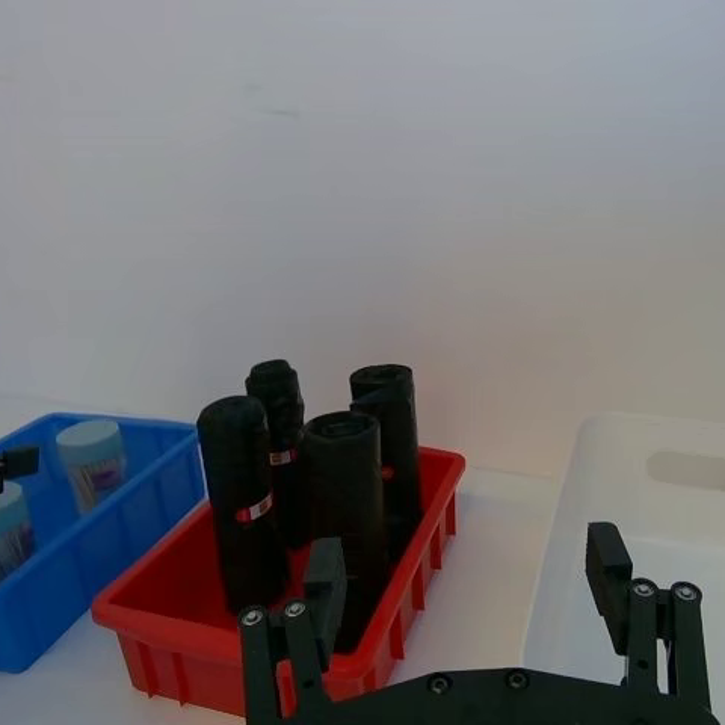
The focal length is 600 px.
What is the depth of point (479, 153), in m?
0.51
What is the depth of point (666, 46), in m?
0.44
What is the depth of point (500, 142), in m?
0.50
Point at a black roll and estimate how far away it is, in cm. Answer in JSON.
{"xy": [231, 423], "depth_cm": 37.5}
